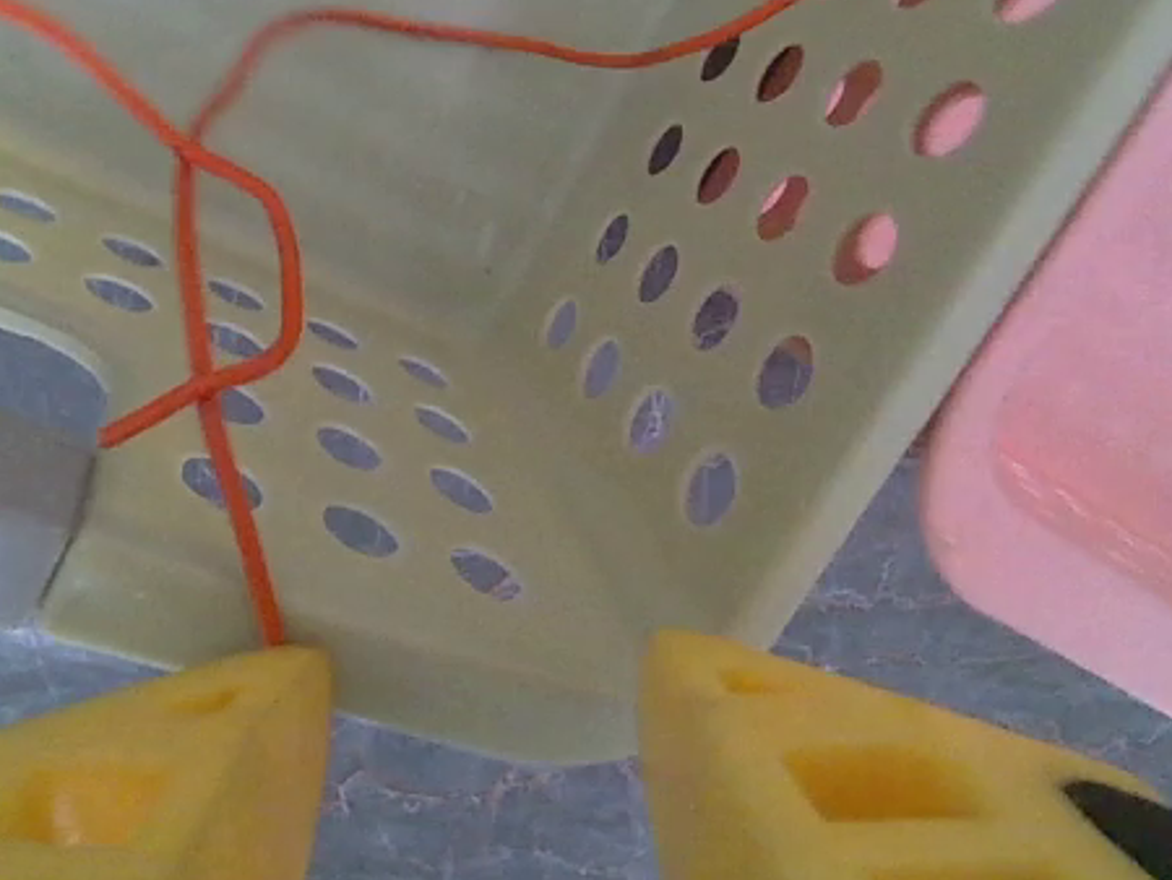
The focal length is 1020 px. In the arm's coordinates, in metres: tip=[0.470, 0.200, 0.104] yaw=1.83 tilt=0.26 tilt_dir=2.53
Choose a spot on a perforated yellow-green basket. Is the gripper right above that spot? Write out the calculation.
Perforated yellow-green basket: at (712, 277)
Where the gripper would land: (464, 672)
Offset right in the image ≈ 0.036 m
Offset up in the image ≈ 0.027 m
Image right, in the arm's axes = (cos(yaw), sin(yaw)) = (cos(1.83), sin(1.83)) = (-0.256, 0.967)
Image up, in the arm's axes = (-sin(yaw), cos(yaw)) = (-0.967, -0.256)
Move = offset right * image right + offset up * image up = 0.036 * (-0.256, 0.967) + 0.027 * (-0.967, -0.256) = (-0.035, 0.028) m
New position = tip + move = (0.470, 0.200) + (-0.035, 0.028) = (0.435, 0.228) m
Distance to move = sqrt((-0.035)^2 + 0.028^2) = 0.045 m
Lined up (within 0.02 m)? 0.045 >= 0.02, so no
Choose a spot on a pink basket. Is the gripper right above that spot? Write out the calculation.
Pink basket: at (1129, 433)
Where the gripper would land: (464, 672)
Offset right in the image ≈ 0.156 m
Offset up in the image ≈ -0.028 m, ignoring height (the point only appears above the landing spot because of the viewpoint)
Image right, in the arm's axes = (cos(yaw), sin(yaw)) = (cos(1.83), sin(1.83)) = (-0.256, 0.967)
Image up, in the arm's axes = (-sin(yaw), cos(yaw)) = (-0.967, -0.256)
Move = offset right * image right + offset up * image up = 0.156 * (-0.256, 0.967) + (-0.028) * (-0.967, -0.256) = (-0.013, 0.158) m
New position = tip + move = (0.470, 0.200) + (-0.013, 0.158) = (0.457, 0.358) m
Distance to move = sqrt((-0.013)^2 + 0.158^2) = 0.159 m
Lined up (within 0.02 m)? 0.159 >= 0.02, so no
